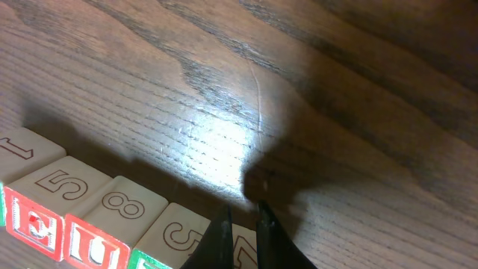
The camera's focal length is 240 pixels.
Right or left: which way to slide the gripper toward the red-faced cube at x=43, y=195?
left
How far forward, along the gripper's axis, is the red-faced cube at x=43, y=195 from the tips of the jaws? Answer in cm. Number only.
0.9
